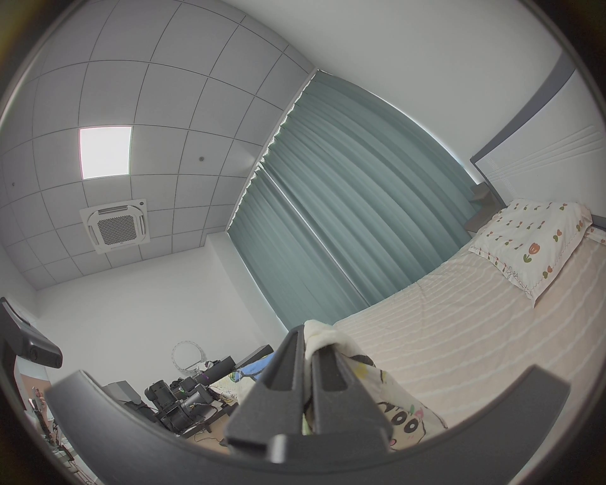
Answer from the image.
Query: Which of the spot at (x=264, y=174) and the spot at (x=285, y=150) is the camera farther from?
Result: spot at (x=264, y=174)
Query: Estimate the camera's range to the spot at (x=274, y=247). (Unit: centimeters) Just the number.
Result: 253
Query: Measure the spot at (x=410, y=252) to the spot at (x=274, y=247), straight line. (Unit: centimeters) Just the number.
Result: 187
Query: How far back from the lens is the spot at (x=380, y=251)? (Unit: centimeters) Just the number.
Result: 161
